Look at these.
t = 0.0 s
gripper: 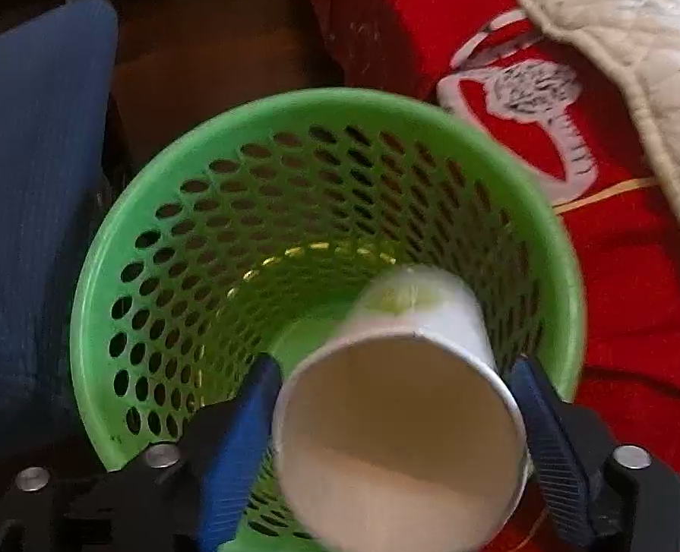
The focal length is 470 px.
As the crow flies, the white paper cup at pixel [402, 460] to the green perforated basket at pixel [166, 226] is 9.0 in.
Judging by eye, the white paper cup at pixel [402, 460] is 4.2 in from the camera.
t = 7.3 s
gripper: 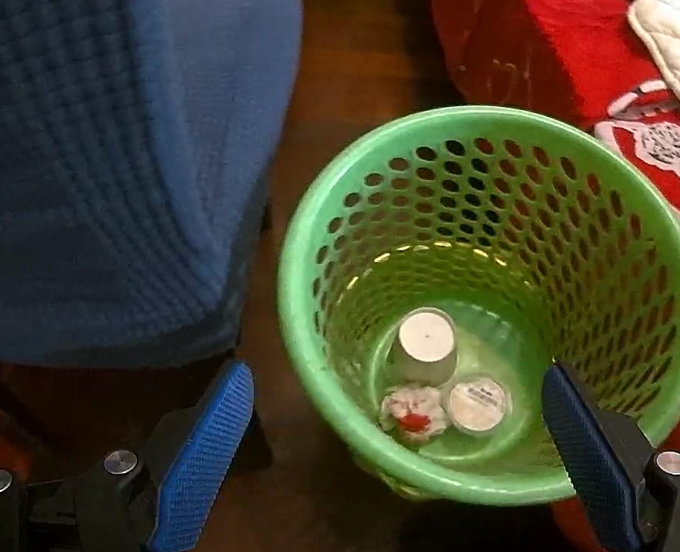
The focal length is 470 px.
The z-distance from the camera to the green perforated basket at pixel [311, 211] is 11.1 in.
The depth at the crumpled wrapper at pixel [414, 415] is 15.8 in.
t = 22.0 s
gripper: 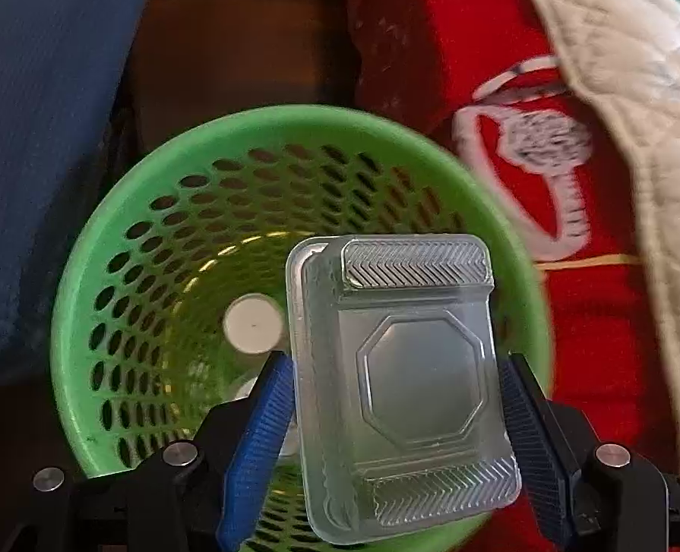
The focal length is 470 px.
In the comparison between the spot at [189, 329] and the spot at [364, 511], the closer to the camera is the spot at [364, 511].
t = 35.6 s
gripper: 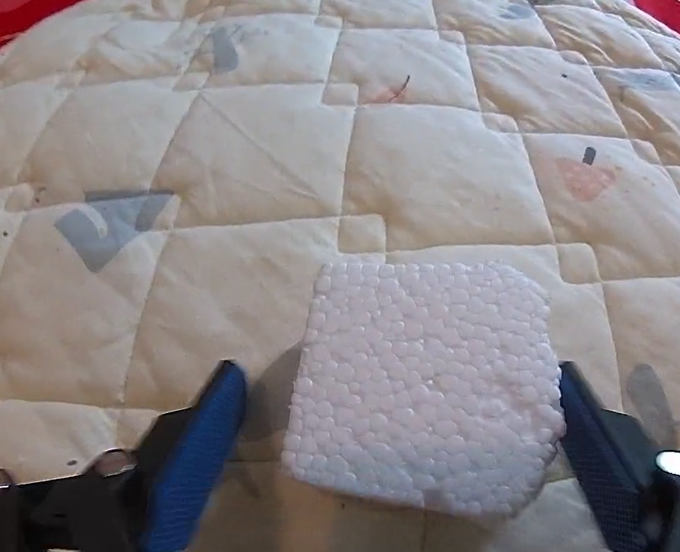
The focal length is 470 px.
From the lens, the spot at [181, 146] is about 7.3 in away.
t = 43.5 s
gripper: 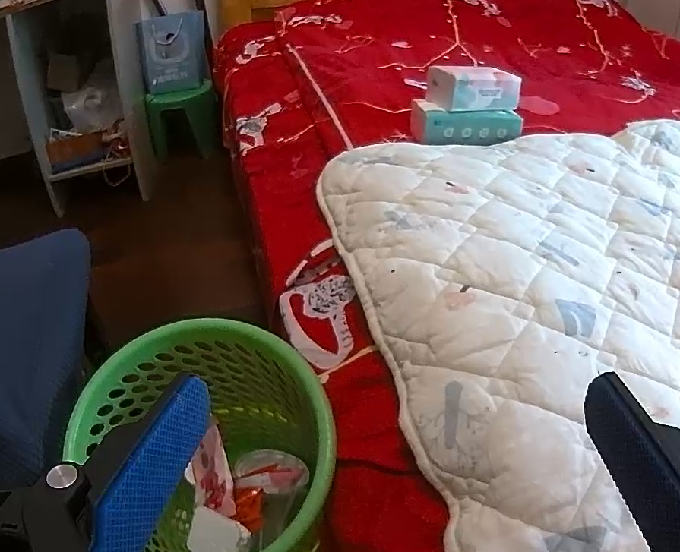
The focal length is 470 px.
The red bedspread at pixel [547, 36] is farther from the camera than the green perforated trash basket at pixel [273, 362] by 33.8 in.
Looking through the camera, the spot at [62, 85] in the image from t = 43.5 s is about 52.2 in away.
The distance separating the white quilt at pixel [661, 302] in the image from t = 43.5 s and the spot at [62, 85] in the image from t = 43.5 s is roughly 68.4 in.
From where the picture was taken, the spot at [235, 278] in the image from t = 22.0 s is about 16.7 in away.
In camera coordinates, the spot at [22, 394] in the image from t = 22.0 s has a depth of 23.3 in.
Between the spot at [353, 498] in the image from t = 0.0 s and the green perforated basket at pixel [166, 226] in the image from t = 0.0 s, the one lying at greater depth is the green perforated basket at pixel [166, 226] in the image from t = 0.0 s.
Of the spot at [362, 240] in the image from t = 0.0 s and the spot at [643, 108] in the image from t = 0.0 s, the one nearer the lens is the spot at [643, 108] in the image from t = 0.0 s.
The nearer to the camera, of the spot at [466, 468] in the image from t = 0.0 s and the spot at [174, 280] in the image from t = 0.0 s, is the spot at [466, 468] in the image from t = 0.0 s.
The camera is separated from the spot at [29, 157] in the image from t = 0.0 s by 11.4 in.
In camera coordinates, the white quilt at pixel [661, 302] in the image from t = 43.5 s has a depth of 14.7 in.
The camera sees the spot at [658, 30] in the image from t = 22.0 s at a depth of 10.7 in.
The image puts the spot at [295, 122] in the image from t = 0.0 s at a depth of 11.2 in.
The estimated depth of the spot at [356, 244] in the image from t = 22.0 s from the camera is 4.5 in.
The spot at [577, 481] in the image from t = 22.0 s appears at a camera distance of 2.7 in.
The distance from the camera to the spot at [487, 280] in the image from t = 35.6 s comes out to 4.5 in.
